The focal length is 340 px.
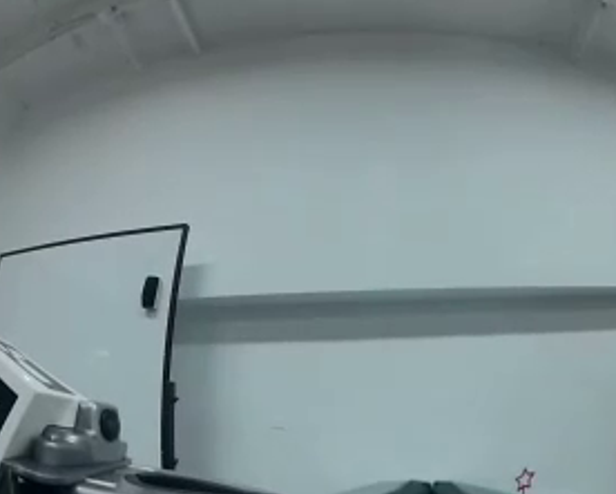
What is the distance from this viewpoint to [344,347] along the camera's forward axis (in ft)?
4.301

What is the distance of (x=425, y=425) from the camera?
110.4 cm

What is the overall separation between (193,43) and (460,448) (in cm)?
257.4

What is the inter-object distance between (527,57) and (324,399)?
2.146 metres

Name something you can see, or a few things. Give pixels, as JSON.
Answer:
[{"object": "star", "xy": [525, 481]}]

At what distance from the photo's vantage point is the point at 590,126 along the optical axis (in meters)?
1.335

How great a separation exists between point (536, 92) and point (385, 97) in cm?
82.2

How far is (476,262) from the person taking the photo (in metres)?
1.169

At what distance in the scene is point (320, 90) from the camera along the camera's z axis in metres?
1.741

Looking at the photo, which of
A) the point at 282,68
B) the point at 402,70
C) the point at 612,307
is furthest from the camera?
the point at 282,68

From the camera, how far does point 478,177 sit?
4.358ft

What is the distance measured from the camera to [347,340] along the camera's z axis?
1.319 metres

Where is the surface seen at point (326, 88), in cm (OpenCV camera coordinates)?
(6.3, -81.1, 173.8)

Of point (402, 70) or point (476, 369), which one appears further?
point (402, 70)

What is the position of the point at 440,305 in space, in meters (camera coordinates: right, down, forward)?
(0.531, 0.230, 1.284)

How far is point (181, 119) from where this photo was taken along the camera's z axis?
6.159 ft

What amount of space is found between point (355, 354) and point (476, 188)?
2.818ft

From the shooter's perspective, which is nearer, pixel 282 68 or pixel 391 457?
pixel 391 457
